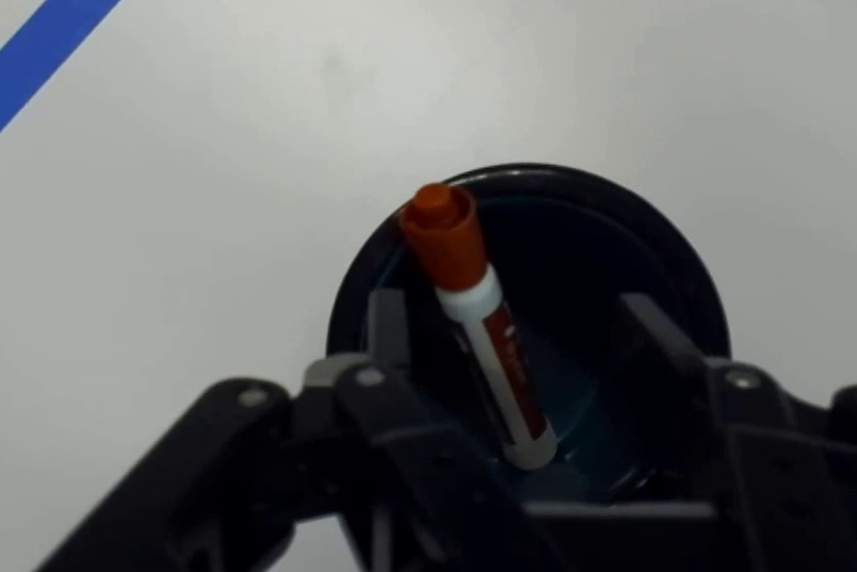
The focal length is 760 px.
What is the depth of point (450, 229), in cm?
18.1
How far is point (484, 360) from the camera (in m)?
0.21
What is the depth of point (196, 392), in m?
0.28
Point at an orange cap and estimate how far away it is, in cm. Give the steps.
Pixel: (438, 217)
Opposite edges: (409, 245), (480, 229)
Apparent size = sqrt((480 - 409)**2 + (245 - 229)**2) = 73 px
Actual size ~ 1.7 cm
Depth = focal length * actual size / apparent size = 760 * 1.7 / 73 = 17.7 cm
